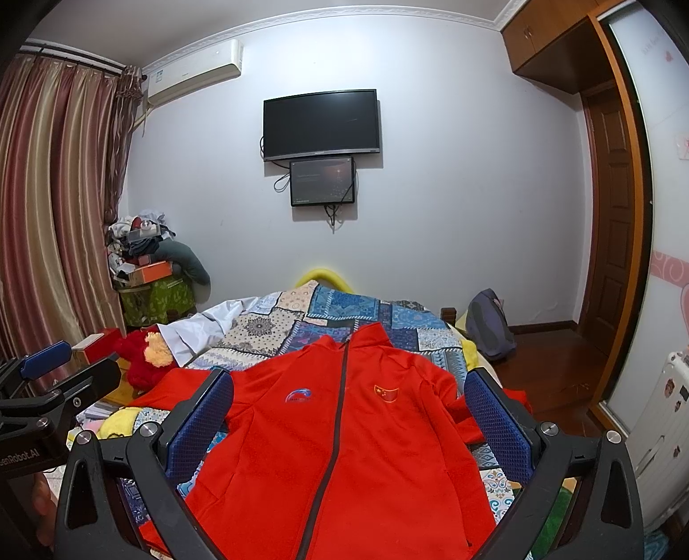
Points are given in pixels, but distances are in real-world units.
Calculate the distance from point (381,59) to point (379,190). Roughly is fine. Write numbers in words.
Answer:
Nine hundred eighty-one millimetres
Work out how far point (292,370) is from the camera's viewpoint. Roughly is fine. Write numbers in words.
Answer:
Six hundred thirty-five millimetres
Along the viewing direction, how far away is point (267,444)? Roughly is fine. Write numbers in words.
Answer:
Four hundred twenty-two millimetres
